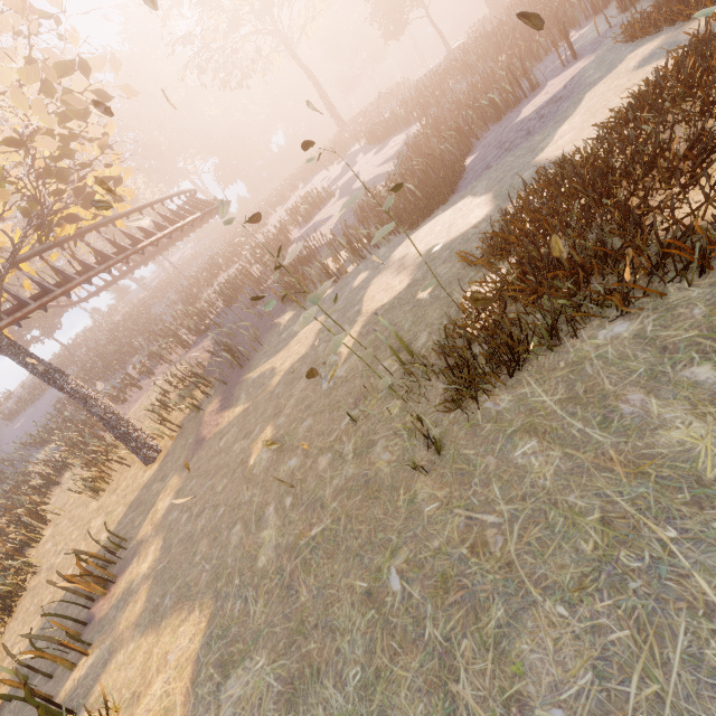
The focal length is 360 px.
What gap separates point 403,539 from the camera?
3.54 m

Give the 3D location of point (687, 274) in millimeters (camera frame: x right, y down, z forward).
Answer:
(2960, -749, 3217)

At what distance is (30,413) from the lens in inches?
1533

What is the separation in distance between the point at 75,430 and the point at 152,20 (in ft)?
281

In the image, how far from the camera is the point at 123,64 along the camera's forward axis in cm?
5262

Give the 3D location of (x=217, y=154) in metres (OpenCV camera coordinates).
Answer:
(-24.93, -36.05, 63.56)

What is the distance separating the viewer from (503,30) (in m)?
22.7

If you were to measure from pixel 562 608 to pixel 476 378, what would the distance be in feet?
7.83

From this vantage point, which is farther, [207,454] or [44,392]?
[44,392]

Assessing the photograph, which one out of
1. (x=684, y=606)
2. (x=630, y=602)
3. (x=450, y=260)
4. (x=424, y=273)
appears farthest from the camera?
(x=424, y=273)

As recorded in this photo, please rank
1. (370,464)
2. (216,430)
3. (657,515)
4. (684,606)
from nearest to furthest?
(684,606)
(657,515)
(370,464)
(216,430)

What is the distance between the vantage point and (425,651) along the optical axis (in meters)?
2.77

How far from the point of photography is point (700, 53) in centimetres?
518

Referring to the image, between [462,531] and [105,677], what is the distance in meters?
6.59

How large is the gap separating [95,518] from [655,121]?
1852 cm

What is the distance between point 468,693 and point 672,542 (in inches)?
65.5

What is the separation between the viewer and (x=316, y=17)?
35.4 metres

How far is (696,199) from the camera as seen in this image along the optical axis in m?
3.73

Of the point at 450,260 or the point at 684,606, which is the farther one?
the point at 450,260

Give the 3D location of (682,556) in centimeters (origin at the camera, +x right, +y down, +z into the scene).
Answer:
(191, 117, 210)

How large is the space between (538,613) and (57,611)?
13.5m

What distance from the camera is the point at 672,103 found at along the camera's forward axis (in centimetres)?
500
